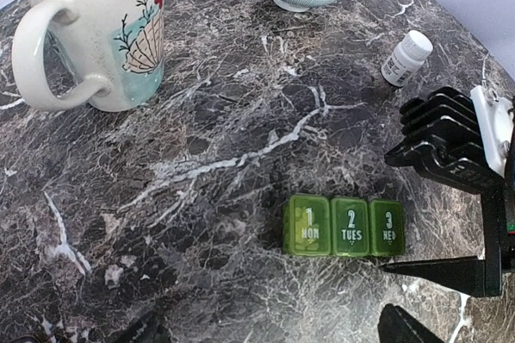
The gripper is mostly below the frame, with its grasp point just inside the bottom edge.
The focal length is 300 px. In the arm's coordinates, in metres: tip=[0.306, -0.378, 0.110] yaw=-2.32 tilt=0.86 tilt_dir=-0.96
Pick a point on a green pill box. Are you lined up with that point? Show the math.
Green pill box: pixel (307, 230)
Going straight down, the gripper lands at: (240, 312)
Offset right in the image ≈ 0.038 m
Offset up in the image ≈ 0.052 m
Image right, in the arm's axes = (cos(yaw), sin(yaw)) = (cos(-2.32), sin(-2.32)) = (-0.681, -0.732)
Image up, in the arm's axes = (-sin(yaw), cos(yaw)) = (0.732, -0.681)
Move = offset right · image right + offset up · image up = 0.038 · (-0.681, -0.732) + 0.052 · (0.732, -0.681) = (0.012, -0.063) m
Target = tip + move = (0.306, -0.378) + (0.012, -0.063) = (0.318, -0.441) m
Length of the move = √(0.012² + (-0.063)²) = 0.064 m
Lined up (within 0.02 m)? 0.064 ≥ 0.02, so no
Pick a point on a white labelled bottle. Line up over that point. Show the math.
White labelled bottle: pixel (408, 57)
Going straight down, the gripper lands at: (240, 312)
Offset right in the image ≈ 0.151 m
Offset up in the image ≈ 0.212 m
Image right, in the arm's axes = (cos(yaw), sin(yaw)) = (cos(-2.32), sin(-2.32)) = (-0.681, -0.732)
Image up, in the arm's axes = (-sin(yaw), cos(yaw)) = (0.732, -0.681)
Move = offset right · image right + offset up · image up = 0.151 · (-0.681, -0.732) + 0.212 · (0.732, -0.681) = (0.052, -0.255) m
Target = tip + move = (0.306, -0.378) + (0.052, -0.255) = (0.358, -0.633) m
Length of the move = √(0.052² + (-0.255)²) = 0.260 m
Lined up before the move (within 0.02 m)? 0.260 ≥ 0.02, so no
